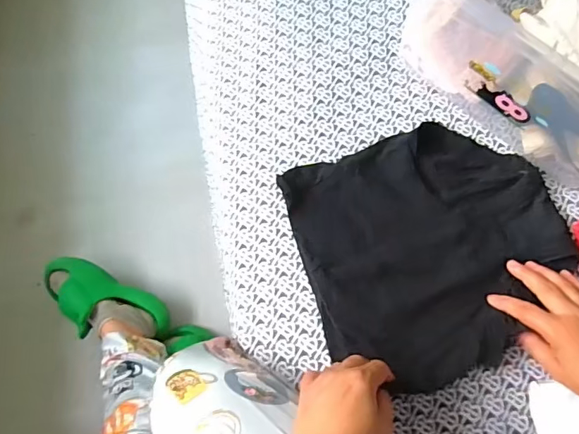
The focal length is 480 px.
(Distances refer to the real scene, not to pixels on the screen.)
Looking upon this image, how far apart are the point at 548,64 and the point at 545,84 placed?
2.6 cm

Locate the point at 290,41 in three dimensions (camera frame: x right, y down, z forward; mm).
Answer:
(2, -231, 616)

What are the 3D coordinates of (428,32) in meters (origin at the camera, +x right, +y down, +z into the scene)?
(0.167, -0.223, 0.558)

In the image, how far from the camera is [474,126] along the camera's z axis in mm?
574

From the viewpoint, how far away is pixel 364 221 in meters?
0.520

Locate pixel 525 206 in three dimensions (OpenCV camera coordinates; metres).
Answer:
(0.271, -0.013, 0.535)

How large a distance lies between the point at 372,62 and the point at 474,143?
16.5cm

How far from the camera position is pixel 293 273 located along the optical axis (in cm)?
53.5

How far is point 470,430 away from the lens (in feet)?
1.590

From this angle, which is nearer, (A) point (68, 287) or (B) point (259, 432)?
(B) point (259, 432)

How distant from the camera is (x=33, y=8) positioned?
1.286 m

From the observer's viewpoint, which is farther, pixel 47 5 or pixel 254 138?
pixel 47 5

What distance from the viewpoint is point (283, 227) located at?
1.802ft

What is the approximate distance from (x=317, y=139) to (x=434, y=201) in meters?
0.156

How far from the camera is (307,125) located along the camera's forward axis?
580 millimetres

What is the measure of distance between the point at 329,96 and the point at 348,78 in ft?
0.118

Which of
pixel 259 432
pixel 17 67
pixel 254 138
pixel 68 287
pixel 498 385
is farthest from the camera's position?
pixel 17 67

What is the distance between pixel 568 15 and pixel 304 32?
1.007ft

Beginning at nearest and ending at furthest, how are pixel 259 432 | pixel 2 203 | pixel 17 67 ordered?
pixel 259 432, pixel 2 203, pixel 17 67

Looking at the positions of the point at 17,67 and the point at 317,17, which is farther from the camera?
the point at 17,67

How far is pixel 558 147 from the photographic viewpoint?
1.682 feet

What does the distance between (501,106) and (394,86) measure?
137 millimetres

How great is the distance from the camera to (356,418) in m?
0.379
